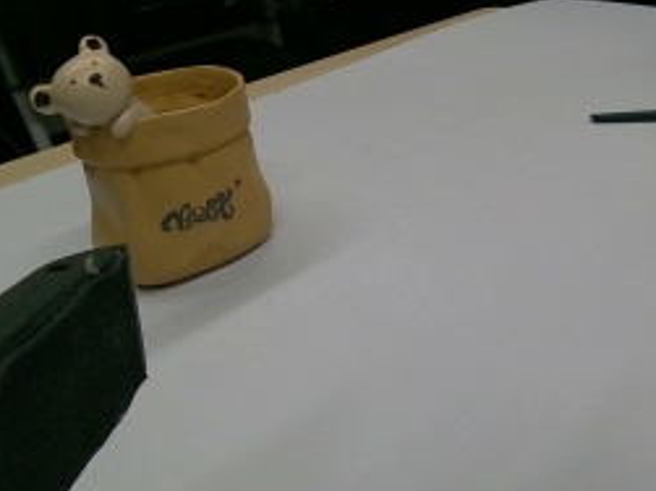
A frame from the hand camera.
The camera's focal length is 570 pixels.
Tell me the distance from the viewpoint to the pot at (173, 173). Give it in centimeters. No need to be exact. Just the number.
24
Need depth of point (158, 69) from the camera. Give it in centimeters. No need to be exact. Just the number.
135
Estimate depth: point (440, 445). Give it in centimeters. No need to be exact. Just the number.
18
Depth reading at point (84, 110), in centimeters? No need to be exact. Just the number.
22
